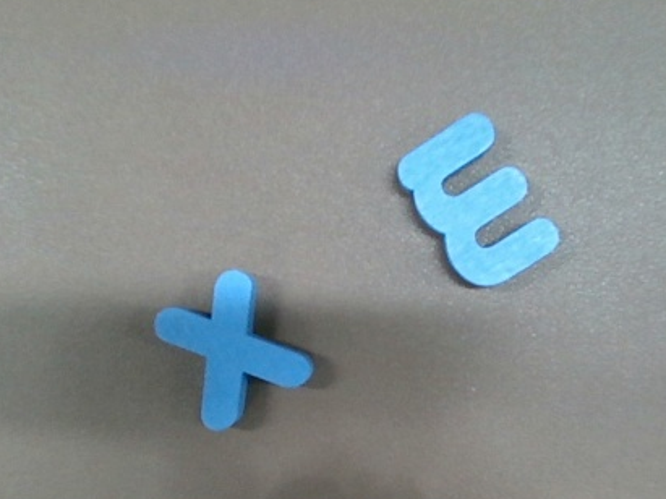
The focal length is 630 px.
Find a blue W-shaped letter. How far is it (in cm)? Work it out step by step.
Location: (461, 216)
Edges: (436, 229), (523, 175)
Size in the image = √((523 - 436)² + (229 - 175)²) = 102 px
True size ≈ 2.3 cm
Distance from the camera = focal length × true size / size in the image = 630 × 2.3 / 102 = 14.2 cm
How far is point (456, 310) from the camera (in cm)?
14.9
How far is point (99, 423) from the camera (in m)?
0.15
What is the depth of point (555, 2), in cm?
14.3
